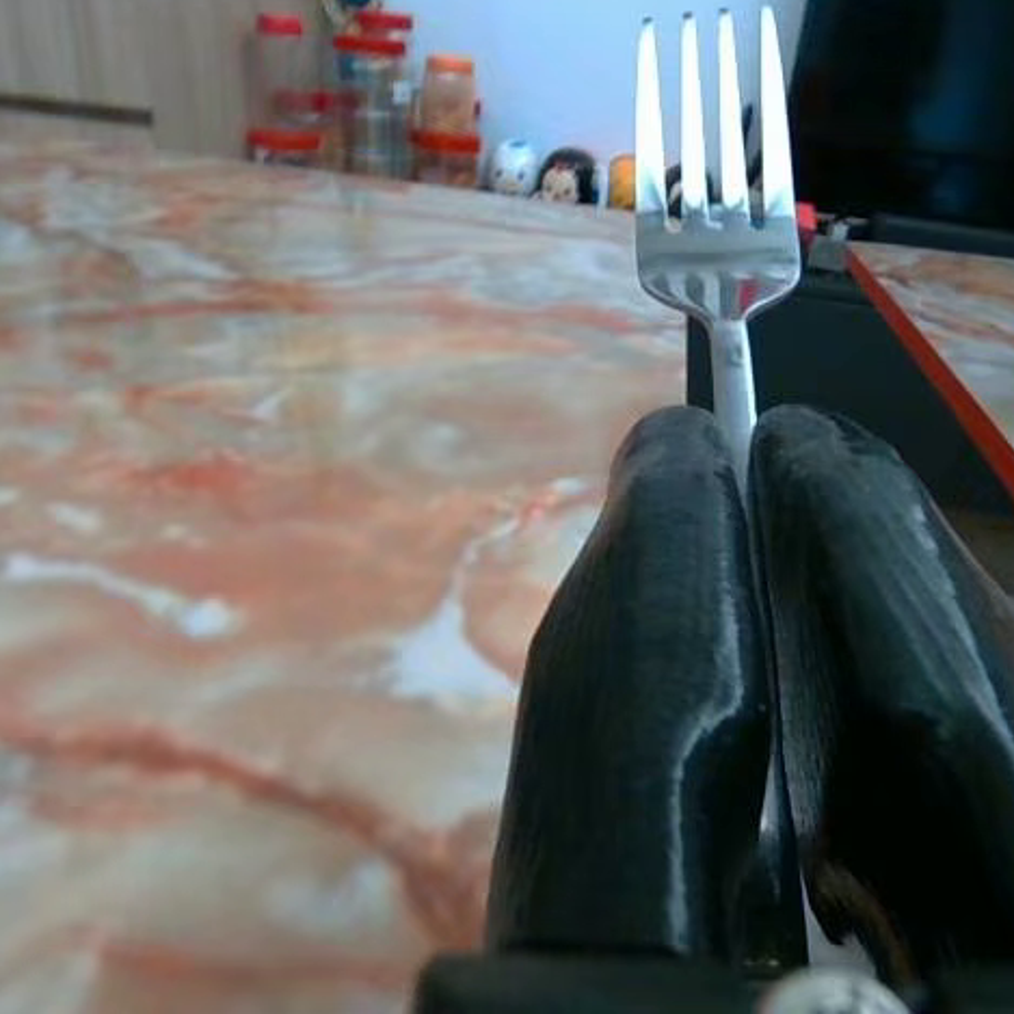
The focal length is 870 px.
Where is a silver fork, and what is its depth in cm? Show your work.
Location: (718, 267)
Edge pixels: (639, 258), (796, 244)
Apparent size = √((796 - 639)² + (258 - 244)²) = 158 px
Physical size ≈ 2.3 cm
Depth = focal length · physical size / apparent size = 870 · 2.3 / 158 = 12.7 cm
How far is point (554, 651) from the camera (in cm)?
6.6
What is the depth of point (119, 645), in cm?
21.2
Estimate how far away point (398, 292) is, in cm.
52.6
